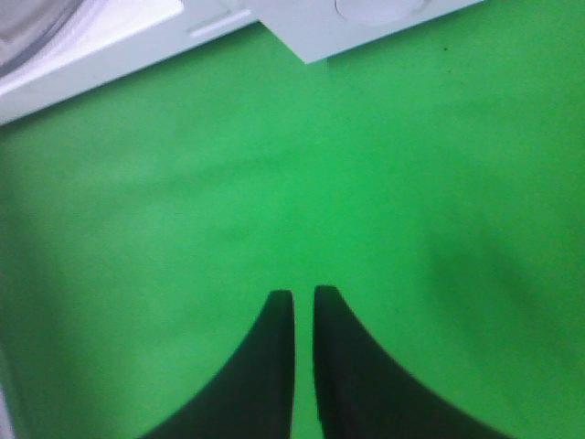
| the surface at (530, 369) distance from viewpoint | 17 centimeters |
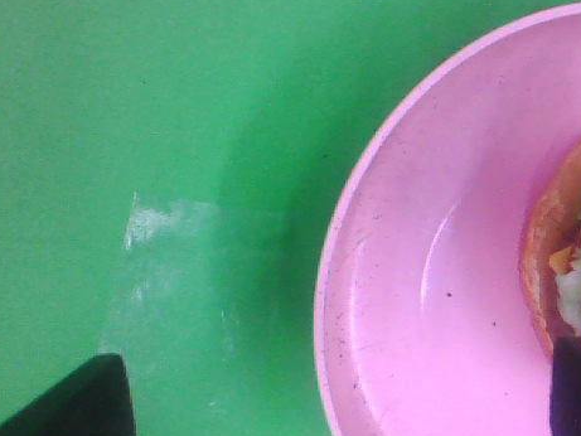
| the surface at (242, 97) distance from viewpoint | 22 centimeters |
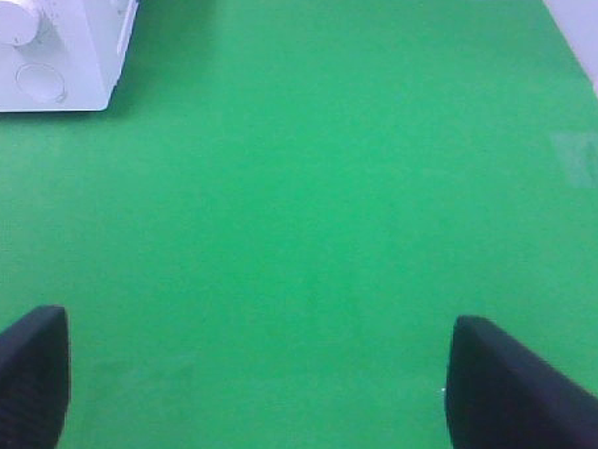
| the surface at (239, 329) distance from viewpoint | 41 centimeters |
